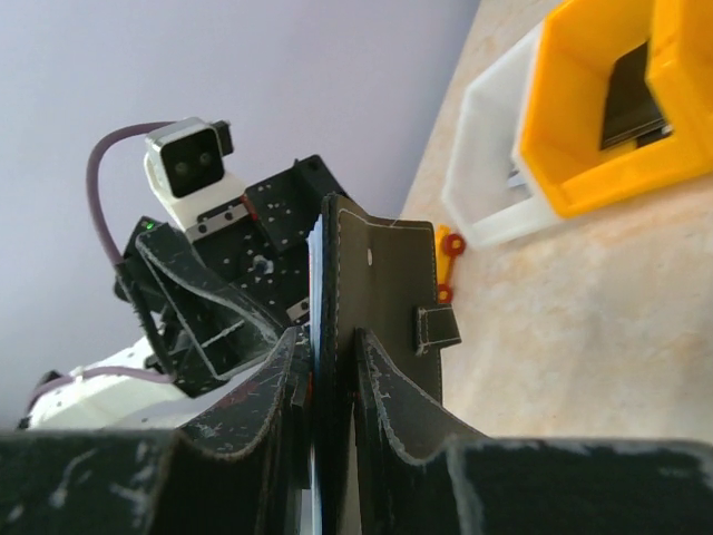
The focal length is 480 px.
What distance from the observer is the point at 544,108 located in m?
0.395

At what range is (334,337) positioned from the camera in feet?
0.402

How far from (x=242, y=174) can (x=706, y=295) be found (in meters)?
0.662

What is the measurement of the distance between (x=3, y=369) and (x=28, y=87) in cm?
42.8

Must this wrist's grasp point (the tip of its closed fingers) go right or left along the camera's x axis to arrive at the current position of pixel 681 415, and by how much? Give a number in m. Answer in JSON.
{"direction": "right", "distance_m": 0.197}

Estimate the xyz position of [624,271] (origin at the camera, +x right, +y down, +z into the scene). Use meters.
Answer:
(0.196, 0.003, 0.355)

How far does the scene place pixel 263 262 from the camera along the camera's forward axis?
1.057 feet

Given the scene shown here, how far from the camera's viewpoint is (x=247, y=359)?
281mm

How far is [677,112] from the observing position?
0.283 metres

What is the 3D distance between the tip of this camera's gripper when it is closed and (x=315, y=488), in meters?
0.047

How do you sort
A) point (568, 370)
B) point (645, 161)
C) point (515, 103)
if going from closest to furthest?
point (645, 161) < point (568, 370) < point (515, 103)

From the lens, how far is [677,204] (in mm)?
332

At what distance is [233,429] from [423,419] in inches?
1.21

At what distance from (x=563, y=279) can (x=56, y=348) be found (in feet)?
2.405

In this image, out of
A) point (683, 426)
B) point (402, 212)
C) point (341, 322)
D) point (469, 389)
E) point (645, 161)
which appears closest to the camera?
point (341, 322)

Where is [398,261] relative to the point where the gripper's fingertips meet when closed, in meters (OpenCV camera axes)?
(0.022, -0.024, 0.029)

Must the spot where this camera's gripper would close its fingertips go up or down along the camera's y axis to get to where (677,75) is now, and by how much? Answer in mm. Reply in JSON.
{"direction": "up", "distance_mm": 130}

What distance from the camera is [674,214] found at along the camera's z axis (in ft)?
1.089

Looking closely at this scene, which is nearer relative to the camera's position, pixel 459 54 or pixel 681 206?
pixel 681 206

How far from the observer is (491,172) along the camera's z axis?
0.516 m

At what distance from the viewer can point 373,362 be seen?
4.35 inches

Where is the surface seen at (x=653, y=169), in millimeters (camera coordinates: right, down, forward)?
(194, -64, 316)

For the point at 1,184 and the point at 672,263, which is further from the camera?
the point at 1,184

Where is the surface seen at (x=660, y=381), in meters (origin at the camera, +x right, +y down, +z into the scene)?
(0.189, 0.071, 0.301)

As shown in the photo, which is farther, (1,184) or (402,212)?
(402,212)

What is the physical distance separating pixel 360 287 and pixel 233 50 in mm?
748

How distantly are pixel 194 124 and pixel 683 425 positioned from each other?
13.74 inches
